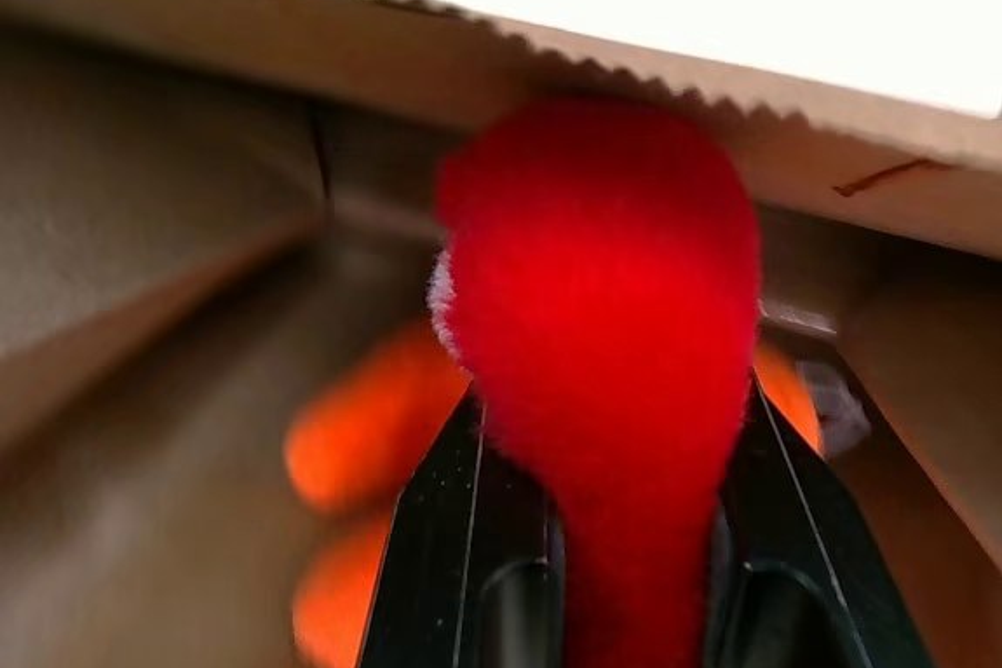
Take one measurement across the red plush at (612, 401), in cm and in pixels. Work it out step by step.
Actual span ≈ 2.5 cm
Edges: (474, 390), (745, 413)
Apparent span = sqrt((745 - 474)^2 + (413 - 390)^2) = 272 px
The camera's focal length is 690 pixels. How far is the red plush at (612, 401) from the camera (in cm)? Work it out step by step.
Depth = focal length * actual span / apparent span = 690 * 2.5 / 272 = 6.3 cm
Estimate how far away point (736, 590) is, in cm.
5.9
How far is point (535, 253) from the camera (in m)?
0.064
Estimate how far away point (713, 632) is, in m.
0.063
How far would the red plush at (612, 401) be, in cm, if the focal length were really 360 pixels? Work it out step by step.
Depth = focal length * actual span / apparent span = 360 * 2.5 / 272 = 3.3 cm
